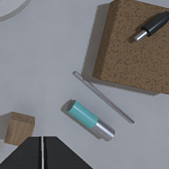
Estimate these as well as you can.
Operator: Range to the plug @ <153, 25> in inches?
Robot: 7.2
Operator: Please report the distance between the lens and the point at <9, 2>. (Unit: inches)
Robot: 6.4
Operator: What's the distance between the box @ <149, 55> and the battery @ <90, 121> in inches?
Robot: 3.1
Operator: Judging from the image, how far is the plug @ <153, 25> from the block @ <19, 128> in inches?
Robot: 5.5
Operator: Distance, the point at <148, 2> to the point at <50, 5> in inches?
Robot: 3.7
Operator: What's the range from the camera to the battery @ <90, 121> in inches?
Robot: 8.1
